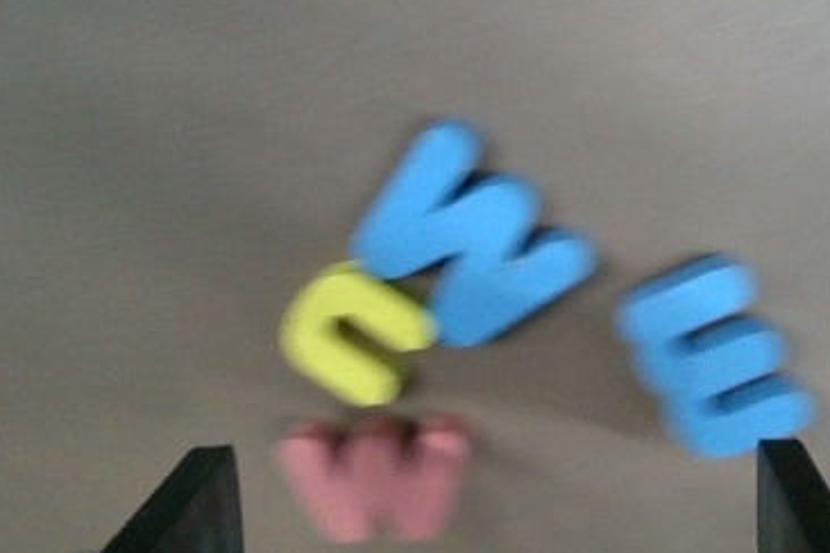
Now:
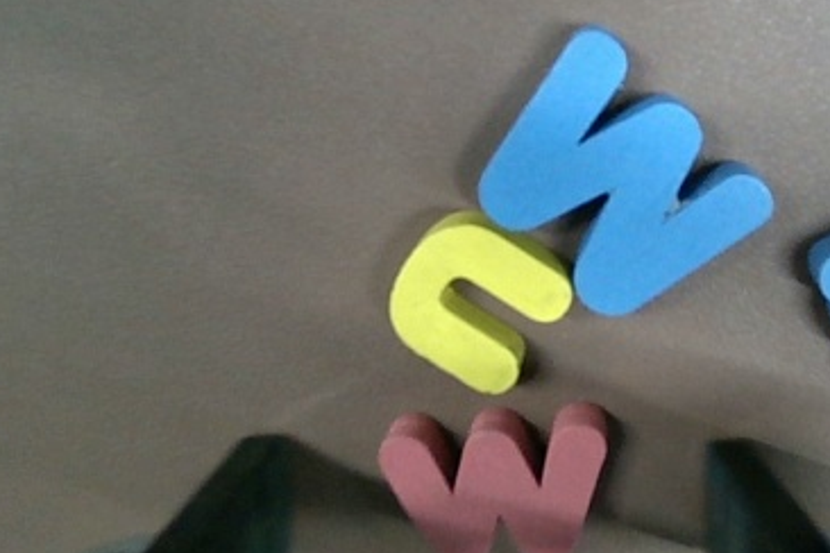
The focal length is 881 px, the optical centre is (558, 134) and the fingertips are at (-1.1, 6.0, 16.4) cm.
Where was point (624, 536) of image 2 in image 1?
[479, 520]
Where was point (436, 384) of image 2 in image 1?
[331, 395]
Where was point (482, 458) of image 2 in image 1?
[365, 457]
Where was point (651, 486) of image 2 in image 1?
[501, 480]
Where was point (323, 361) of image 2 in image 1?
[239, 375]
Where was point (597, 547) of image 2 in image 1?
[459, 529]
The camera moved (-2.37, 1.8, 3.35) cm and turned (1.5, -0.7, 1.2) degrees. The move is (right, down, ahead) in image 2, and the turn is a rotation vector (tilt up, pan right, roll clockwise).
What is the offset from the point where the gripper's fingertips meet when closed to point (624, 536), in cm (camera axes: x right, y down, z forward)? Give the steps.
Match in image 1: (479, 520)
Lens distortion: small
Corrected for the turn = (479, 520) rotated by (-1.5, 0.7, -1.2) degrees = (497, 549)
Shift in x = 497 − 624 = -127 px
Pixels from centre = 497 − 558 = -61 px
Depth = (focal length × move right − pixels from centre × move ahead) ÷ shift = (881 × (-2.37) − (-61) × 3.35) ÷ (-127) = (-2087.97 − (-204.35)) ÷ (-127) = -1883.62 ÷ (-127) = 14.8 cm
Right of the camera = (x − centre x) × depth ÷ focal length = (624 − 558) × 14.8 ÷ 881 = 1.1 cm
Down from the camera = (y − centre y) × depth ÷ focal length = (536 − 134) × 14.8 ÷ 881 = 6.8 cm
Offset = (right, down, depth) − fingertips = (1.1, 6.8, 14.8) − (-1.1, 6.0, 16.4) = (2.2, 0.8, -1.6) cm
Between the fingers? maybe
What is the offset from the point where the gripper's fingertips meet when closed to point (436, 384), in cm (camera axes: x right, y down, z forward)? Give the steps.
Match in image 1: (331, 395)
Lens distortion: small
Corrected for the turn = (331, 395) rotated by (-1.5, 0.7, -1.2) degrees = (346, 424)
Shift in x = 346 − 436 = -90 px
Pixels from centre = 346 − 558 = -212 px
Depth = (focal length × move right − pixels from centre × move ahead) ÷ shift = (881 × (-2.37) − (-212) × 3.35) ÷ (-90) = (-2087.97 − (-710.2)) ÷ (-90) = -1377.77 ÷ (-90) = 15.3 cm
Right of the camera = (x − centre x) × depth ÷ focal length = (436 − 558) × 15.3 ÷ 881 = -2.1 cm
Down from the camera = (y − centre y) × depth ÷ focal length = (384 − 134) × 15.3 ÷ 881 = 4.3 cm
Offset = (right, down, depth) − fingertips = (-2.1, 4.3, 15.3) − (-1.1, 6.0, 16.4) = (-1.0, -1.7, -1.1) cm
Between the fingers? maybe
